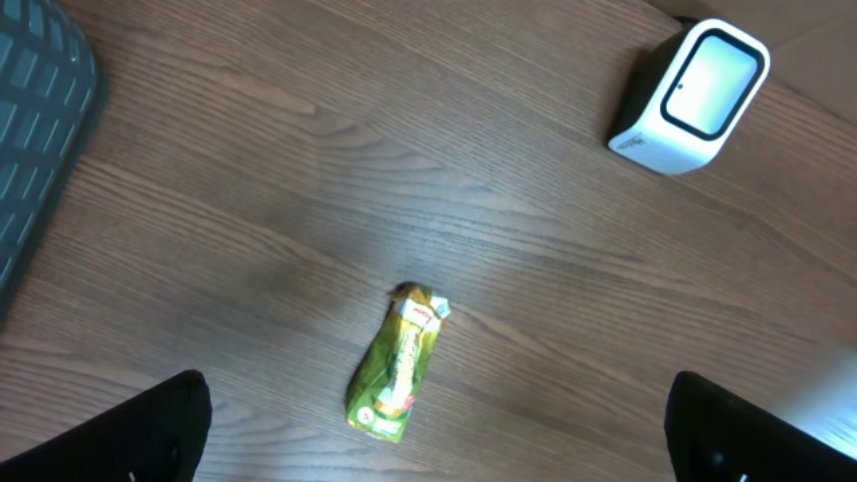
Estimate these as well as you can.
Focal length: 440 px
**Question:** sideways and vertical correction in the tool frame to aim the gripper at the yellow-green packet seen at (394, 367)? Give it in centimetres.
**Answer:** left by 3.2 centimeters, down by 19.3 centimeters

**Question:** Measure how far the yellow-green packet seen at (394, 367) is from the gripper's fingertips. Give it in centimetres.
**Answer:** 29.6 centimeters

